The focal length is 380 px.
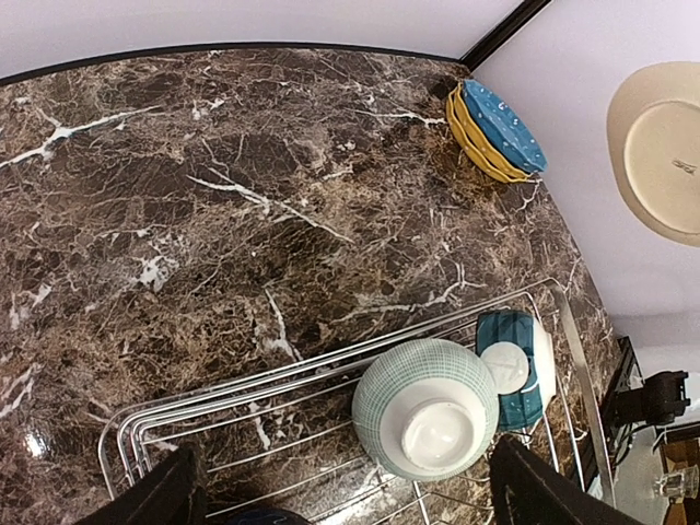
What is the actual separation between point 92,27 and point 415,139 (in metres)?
0.425

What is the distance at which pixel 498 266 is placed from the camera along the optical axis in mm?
479

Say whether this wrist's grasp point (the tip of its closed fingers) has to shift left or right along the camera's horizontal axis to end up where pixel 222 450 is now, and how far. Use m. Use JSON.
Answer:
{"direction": "left", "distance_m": 0.089}

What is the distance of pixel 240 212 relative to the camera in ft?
1.055

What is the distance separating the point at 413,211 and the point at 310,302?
0.182 m

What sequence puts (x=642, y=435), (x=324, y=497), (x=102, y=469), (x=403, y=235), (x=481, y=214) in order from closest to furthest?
(x=102, y=469) < (x=324, y=497) < (x=403, y=235) < (x=481, y=214) < (x=642, y=435)

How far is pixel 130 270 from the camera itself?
25.7 cm

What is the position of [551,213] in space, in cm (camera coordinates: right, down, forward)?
(40.1, -9.5, 63.3)

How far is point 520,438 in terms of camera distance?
15.29 inches

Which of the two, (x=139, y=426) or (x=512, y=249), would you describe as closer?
(x=139, y=426)

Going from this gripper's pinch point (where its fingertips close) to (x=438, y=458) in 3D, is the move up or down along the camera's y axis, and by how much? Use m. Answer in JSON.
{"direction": "down", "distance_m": 0.068}

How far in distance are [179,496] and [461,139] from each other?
566 millimetres

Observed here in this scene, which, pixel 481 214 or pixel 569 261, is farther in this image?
pixel 569 261

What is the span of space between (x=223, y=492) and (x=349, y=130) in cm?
39.4

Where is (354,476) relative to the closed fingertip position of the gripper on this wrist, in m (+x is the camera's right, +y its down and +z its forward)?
(0.010, 0.125, 0.190)

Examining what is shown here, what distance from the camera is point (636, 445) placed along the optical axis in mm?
545

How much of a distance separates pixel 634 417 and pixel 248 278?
2.187ft

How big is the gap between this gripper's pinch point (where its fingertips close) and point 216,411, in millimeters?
193

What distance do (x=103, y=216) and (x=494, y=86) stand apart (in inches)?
32.02

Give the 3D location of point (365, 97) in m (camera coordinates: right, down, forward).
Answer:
(0.034, -0.223, 0.472)

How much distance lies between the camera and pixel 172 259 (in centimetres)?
27.7

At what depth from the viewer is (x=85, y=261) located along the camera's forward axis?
240mm

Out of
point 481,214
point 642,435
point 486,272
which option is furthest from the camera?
point 642,435

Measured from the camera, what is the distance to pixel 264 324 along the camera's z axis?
297mm

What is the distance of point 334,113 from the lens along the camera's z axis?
0.429 meters

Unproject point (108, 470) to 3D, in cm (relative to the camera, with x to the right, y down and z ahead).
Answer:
(-16.0, 14.3, 19.7)

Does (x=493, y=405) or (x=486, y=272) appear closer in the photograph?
(x=493, y=405)
